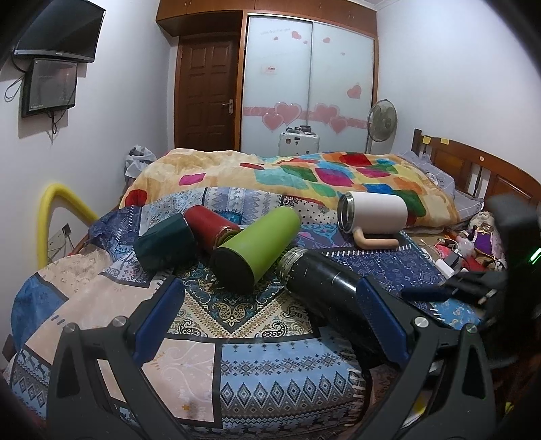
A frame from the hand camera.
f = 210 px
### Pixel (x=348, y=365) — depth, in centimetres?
Maybe 15.5 centimetres.

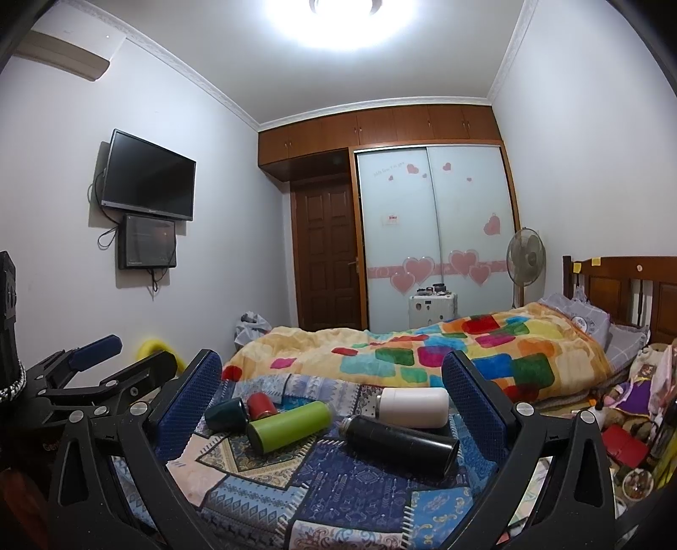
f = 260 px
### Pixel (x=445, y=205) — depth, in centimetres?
Maybe 213.6 centimetres.

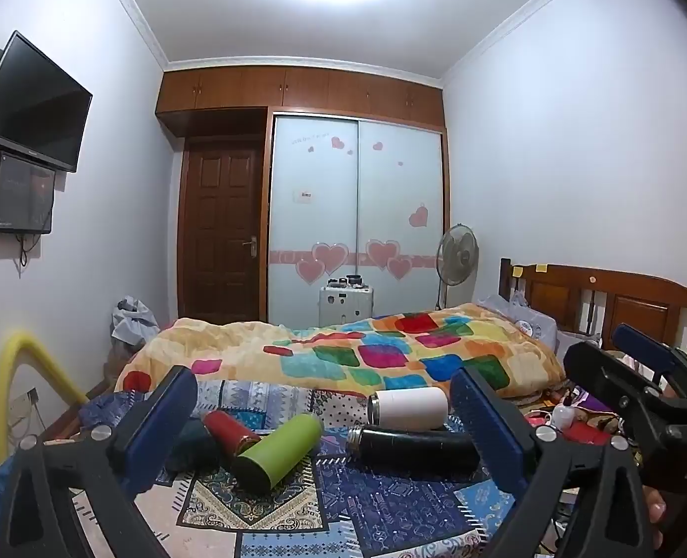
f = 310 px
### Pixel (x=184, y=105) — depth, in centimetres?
Maybe 200.0 centimetres.

